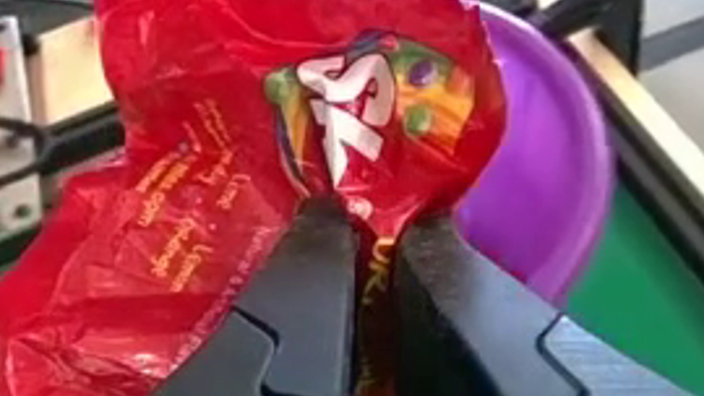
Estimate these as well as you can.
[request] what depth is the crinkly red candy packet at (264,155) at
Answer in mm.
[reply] 115 mm
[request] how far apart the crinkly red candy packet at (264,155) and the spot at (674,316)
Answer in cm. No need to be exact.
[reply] 30 cm
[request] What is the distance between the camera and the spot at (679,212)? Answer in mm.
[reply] 391 mm
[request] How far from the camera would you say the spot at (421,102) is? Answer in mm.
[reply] 107 mm
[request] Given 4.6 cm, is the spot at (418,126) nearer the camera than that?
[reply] no
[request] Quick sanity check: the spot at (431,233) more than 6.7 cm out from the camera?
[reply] yes
